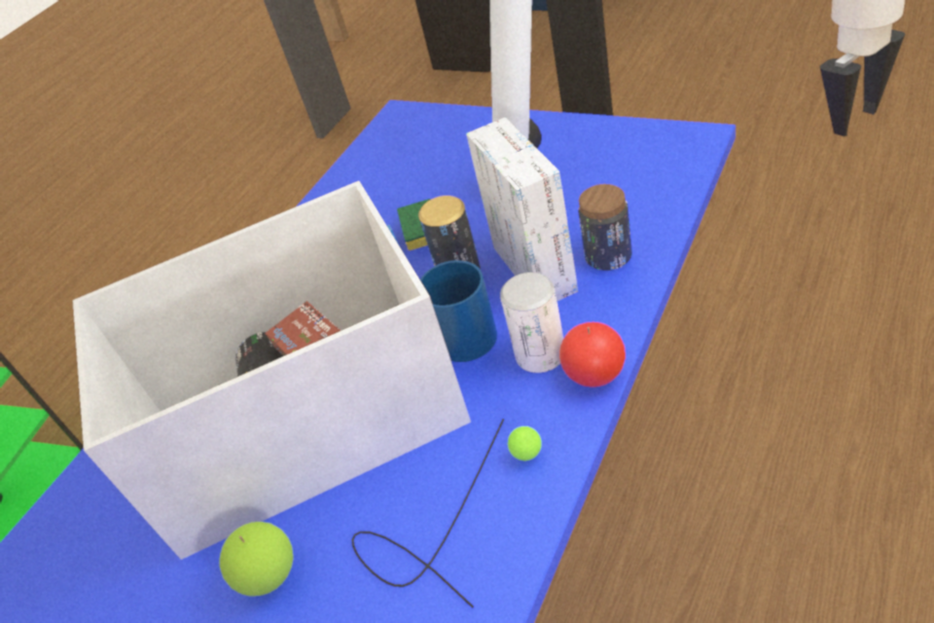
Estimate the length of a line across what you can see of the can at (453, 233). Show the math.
Actual size ≈ 6.3 cm
Edge pixels: (427, 241), (470, 229)
Size in the image = sqrt((470 - 427)^2 + (241 - 229)^2) = 45 px
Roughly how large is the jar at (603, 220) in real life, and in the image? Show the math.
Actual size ≈ 12.1 cm
Edge pixels: (600, 184), (609, 270)
Size in the image = sqrt((609 - 600)^2 + (270 - 184)^2) = 86 px
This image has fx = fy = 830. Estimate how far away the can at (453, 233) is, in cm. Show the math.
Distance = focal length * actual size / size in the image = 830 * 6.3 / 45 = 116.2 cm
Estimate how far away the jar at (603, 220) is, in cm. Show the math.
Distance = focal length * actual size / size in the image = 830 * 12.1 / 86 = 116.8 cm
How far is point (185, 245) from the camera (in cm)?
306.3
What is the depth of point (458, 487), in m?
0.969
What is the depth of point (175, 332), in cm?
109.0
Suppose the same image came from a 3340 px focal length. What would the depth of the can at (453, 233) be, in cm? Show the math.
Distance = focal length * actual size / size in the image = 3340 * 6.3 / 45 = 467.6 cm
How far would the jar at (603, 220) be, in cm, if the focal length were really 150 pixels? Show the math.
Distance = focal length * actual size / size in the image = 150 * 12.1 / 86 = 21.1 cm
